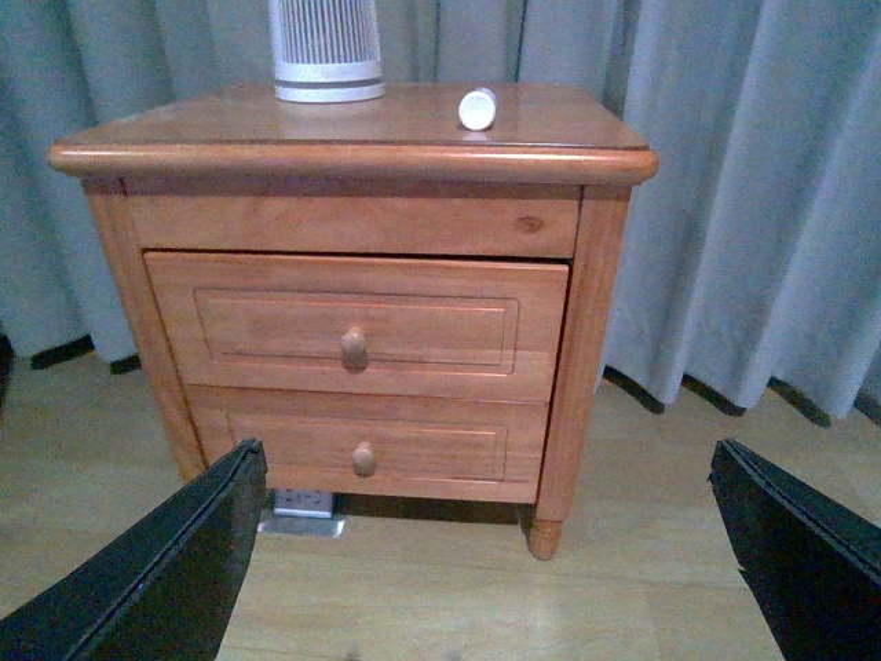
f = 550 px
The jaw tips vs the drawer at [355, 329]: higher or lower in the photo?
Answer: lower
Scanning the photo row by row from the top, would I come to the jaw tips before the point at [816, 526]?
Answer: yes
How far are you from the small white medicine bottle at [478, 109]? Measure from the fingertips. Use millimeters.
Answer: about 421 millimeters
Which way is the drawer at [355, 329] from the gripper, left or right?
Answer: left
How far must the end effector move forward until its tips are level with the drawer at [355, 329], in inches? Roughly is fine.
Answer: about 15 inches
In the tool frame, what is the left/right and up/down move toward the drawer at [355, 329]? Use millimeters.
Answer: 89 millimeters left, 183 millimeters down
